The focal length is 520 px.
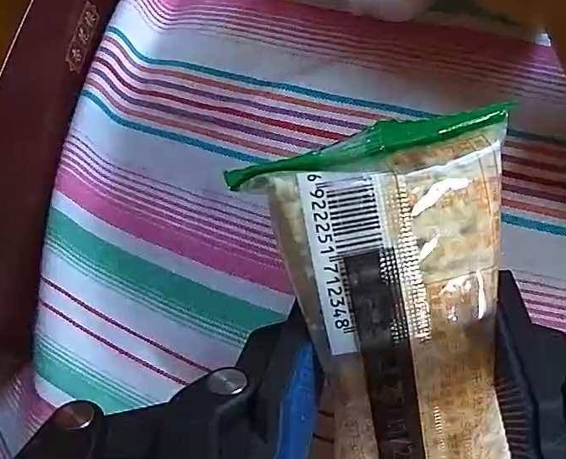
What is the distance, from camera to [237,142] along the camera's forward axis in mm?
186

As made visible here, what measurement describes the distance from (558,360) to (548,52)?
0.13 meters

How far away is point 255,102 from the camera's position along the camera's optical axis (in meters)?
0.19

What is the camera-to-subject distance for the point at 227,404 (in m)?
0.08

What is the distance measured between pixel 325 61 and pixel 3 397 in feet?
0.65

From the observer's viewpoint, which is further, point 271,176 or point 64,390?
point 64,390

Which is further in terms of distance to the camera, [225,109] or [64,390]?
[225,109]

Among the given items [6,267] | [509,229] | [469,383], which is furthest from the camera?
[6,267]

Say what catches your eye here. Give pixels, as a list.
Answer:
- clear green-edged snack packet [398, 316]

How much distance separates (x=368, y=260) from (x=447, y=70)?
10.3 centimetres

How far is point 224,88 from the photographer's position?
0.645 ft

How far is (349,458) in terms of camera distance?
0.11 meters

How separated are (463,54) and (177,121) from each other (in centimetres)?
11.3

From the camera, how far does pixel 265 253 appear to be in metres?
0.17

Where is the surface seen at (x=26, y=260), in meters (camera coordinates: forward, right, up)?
(0.185, -0.102, -0.016)

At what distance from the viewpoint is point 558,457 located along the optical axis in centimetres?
6.4

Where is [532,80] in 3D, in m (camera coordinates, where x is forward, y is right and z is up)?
(0.159, 0.087, 0.051)

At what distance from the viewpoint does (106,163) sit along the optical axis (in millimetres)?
201
